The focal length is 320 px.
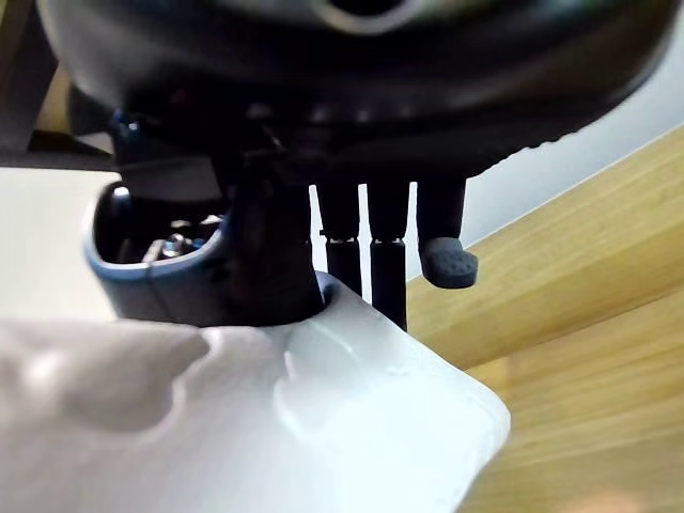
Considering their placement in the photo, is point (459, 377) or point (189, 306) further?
point (459, 377)

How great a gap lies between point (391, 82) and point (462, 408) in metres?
0.092

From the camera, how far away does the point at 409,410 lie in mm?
90

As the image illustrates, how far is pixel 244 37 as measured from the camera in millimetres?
41

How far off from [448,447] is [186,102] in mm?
101

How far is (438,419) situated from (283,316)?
55 mm

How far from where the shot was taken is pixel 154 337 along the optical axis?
0.063 m

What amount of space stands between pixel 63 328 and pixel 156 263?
1.27 inches

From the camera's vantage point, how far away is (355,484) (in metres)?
0.070

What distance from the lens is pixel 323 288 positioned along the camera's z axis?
9.6 centimetres

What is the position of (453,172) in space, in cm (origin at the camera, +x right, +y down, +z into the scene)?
(2.3, -1.9, 7.2)

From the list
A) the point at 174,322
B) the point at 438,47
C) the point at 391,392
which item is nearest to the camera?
the point at 438,47

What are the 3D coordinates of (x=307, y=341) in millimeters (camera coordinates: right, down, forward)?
(-11, 20, 80)

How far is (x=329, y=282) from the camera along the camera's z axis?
99 millimetres

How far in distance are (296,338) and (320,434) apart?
2.2cm

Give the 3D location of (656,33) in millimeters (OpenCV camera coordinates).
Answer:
(50, -36, 50)

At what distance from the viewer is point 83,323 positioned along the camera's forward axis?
0.067 meters

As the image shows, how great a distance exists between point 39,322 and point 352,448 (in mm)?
74

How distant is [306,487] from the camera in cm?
6.1

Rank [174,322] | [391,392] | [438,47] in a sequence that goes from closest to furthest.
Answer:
1. [438,47]
2. [174,322]
3. [391,392]

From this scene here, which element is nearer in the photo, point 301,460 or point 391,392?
point 301,460

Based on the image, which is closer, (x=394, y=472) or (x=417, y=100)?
(x=417, y=100)

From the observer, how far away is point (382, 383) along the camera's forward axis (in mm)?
89
